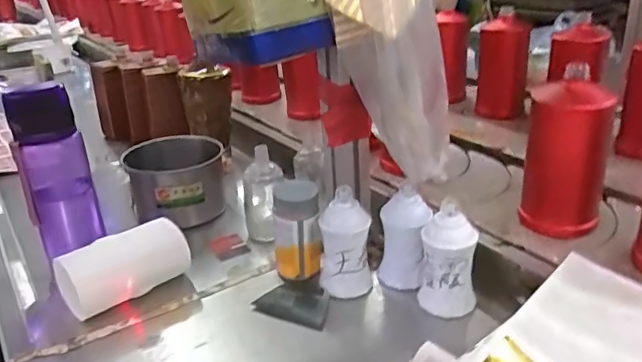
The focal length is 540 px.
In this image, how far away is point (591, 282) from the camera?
0.48 m

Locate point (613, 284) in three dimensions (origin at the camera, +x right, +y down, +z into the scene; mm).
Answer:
(264, 93, 485)

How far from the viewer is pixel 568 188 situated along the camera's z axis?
1.991 ft

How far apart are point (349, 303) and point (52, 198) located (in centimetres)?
36.6

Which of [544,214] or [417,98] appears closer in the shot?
[417,98]

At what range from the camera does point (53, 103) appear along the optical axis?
0.62m

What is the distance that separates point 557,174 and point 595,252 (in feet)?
0.31

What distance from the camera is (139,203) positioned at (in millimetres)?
817

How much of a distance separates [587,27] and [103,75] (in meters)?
0.88

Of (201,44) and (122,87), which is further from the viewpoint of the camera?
(122,87)

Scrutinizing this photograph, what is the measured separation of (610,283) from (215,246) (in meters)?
0.46

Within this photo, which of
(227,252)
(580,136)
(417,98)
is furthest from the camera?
(227,252)

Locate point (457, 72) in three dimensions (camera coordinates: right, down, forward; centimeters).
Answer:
(27.4, -21.8, 108.2)

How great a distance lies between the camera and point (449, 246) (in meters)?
0.53

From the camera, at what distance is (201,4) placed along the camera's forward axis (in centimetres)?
49.2

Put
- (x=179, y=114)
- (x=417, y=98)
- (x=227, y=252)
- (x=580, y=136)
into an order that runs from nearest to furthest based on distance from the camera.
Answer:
(x=417, y=98) → (x=580, y=136) → (x=227, y=252) → (x=179, y=114)

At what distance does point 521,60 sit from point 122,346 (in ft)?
2.63

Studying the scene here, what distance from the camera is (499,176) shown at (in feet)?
2.60

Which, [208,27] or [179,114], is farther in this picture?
[179,114]

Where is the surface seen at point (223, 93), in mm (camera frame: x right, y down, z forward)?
(-168, -151, 930)

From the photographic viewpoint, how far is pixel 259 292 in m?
0.61

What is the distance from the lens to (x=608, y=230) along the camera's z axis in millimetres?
636

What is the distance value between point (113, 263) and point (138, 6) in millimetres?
1491
